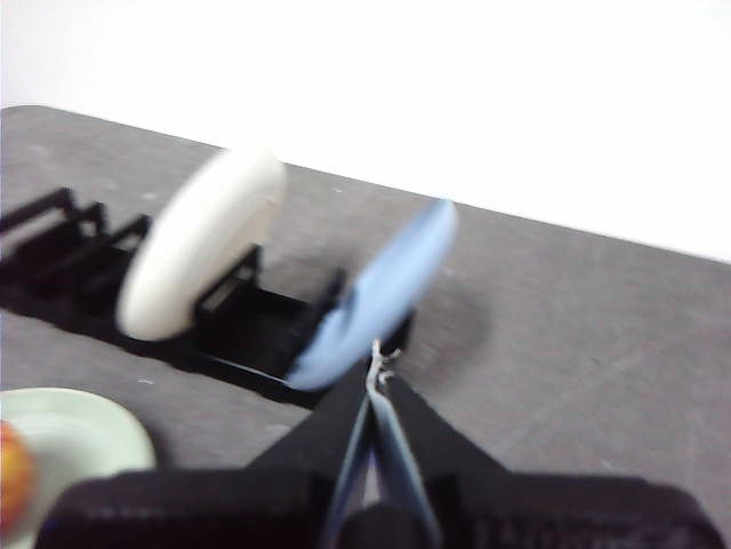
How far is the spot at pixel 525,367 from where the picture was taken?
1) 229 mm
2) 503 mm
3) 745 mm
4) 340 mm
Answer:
2) 503 mm
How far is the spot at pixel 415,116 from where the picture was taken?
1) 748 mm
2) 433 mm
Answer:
1) 748 mm
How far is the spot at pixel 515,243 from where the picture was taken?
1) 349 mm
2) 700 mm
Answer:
2) 700 mm
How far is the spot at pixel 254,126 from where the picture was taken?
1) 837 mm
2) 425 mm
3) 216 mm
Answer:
1) 837 mm
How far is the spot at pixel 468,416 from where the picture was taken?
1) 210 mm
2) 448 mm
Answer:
2) 448 mm
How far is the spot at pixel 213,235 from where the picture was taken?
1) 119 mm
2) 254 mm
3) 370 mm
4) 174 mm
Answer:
3) 370 mm
